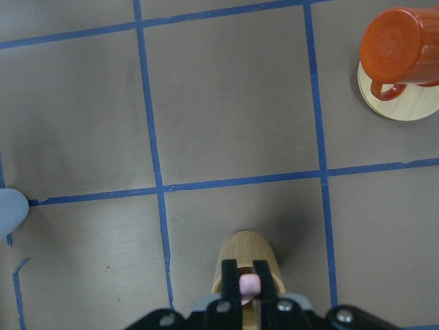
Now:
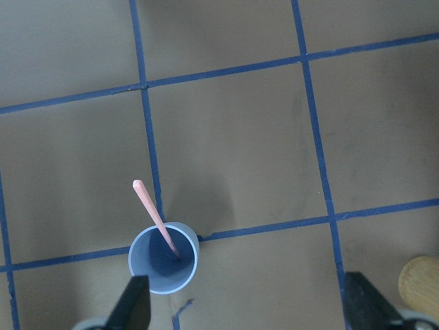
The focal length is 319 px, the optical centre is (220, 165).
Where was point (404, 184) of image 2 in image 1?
[231, 160]
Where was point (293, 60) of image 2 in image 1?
[128, 27]
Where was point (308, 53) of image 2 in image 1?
[143, 19]
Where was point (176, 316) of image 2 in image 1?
[15, 272]
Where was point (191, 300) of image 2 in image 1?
[28, 259]
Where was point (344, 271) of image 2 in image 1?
[169, 240]
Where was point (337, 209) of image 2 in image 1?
[165, 181]
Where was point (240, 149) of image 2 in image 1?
[74, 118]
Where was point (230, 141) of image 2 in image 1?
[65, 110]
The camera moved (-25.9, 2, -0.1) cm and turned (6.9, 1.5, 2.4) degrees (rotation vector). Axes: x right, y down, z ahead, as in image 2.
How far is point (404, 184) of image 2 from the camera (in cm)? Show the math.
In image 1: (231, 160)
Lens distortion: small
Corrected for the turn = (231, 160) rotated by (-6.9, -1.5, -2.4) degrees = (223, 198)
Disparity in x = 223 - 404 = -181 px
Pixels from centre = 223 - 220 = 3 px
Depth = (focal length * move right - pixels from centre * move ahead) / disparity = (319 * (-25.9) - 3 * (-0.1)) / (-181) = (-8262.1 - (-0.3)) / (-181) = -8261.8 / (-181) = 45.6 cm
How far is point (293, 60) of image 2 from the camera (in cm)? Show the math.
In image 1: (128, 27)
Lens distortion: small
Corrected for the turn = (128, 27) rotated by (-6.9, -1.5, -2.4) degrees = (118, 74)
Disparity in x = 118 - 293 = -175 px
Pixels from centre = 118 - 220 = -102 px
Depth = (focal length * move right - pixels from centre * move ahead) / disparity = (319 * (-25.9) - (-102) * (-0.1)) / (-175) = (-8262.1 - 10.2) / (-175) = -8272.3 / (-175) = 47.3 cm
